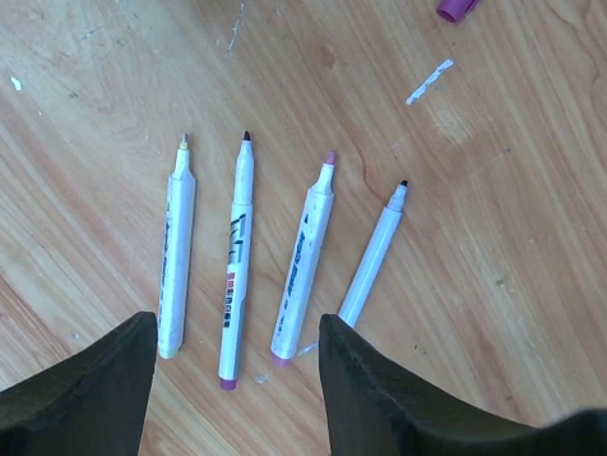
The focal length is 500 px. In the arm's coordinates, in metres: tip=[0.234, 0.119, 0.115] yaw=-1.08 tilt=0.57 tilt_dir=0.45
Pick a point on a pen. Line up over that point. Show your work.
Pen: pixel (242, 188)
Where the gripper would land: (239, 245)
Offset right in the image ≈ 0.001 m
Offset up in the image ≈ 0.028 m
Image right, in the arm's axes = (cos(yaw), sin(yaw)) = (cos(-1.08), sin(-1.08)) = (0.471, -0.882)
Image up, in the arm's axes = (-sin(yaw), cos(yaw)) = (0.882, 0.471)
Move = offset right × image right + offset up × image up = 0.001 × (0.471, -0.882) + 0.028 × (0.882, 0.471) = (0.025, 0.012) m
Goal = tip + move = (0.234, 0.119) + (0.025, 0.012) = (0.259, 0.131) m
Length of the move = √(0.025² + 0.012²) = 0.028 m
Lined up already (within 0.02 m)? 0.028 ≥ 0.02, so no
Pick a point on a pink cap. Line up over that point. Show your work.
Pink cap: pixel (455, 9)
Where the gripper would land: (239, 245)
Offset right in the image ≈ 0.091 m
Offset up in the image ≈ 0.103 m
Image right, in the arm's axes = (cos(yaw), sin(yaw)) = (cos(-1.08), sin(-1.08)) = (0.471, -0.882)
Image up, in the arm's axes = (-sin(yaw), cos(yaw)) = (0.882, 0.471)
Move = offset right × image right + offset up × image up = 0.091 × (0.471, -0.882) + 0.103 × (0.882, 0.471) = (0.134, -0.032) m
Goal = tip + move = (0.234, 0.119) + (0.134, -0.032) = (0.368, 0.087) m
Length of the move = √(0.134² + (-0.032)²) = 0.138 m
Lined up already (within 0.02 m)? 0.138 ≥ 0.02, so no
